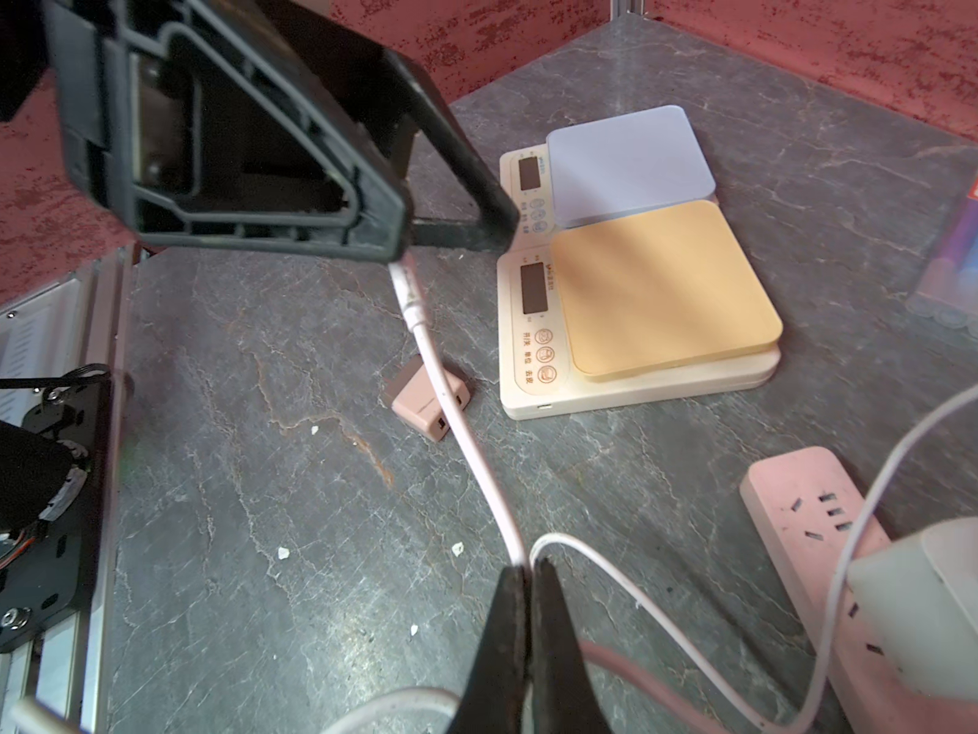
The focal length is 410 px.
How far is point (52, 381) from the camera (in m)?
0.360
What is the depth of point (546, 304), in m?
0.302
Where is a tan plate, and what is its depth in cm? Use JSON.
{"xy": [656, 293], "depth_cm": 27.1}
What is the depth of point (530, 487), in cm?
25.4
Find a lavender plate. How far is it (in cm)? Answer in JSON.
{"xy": [631, 159], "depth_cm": 34.9}
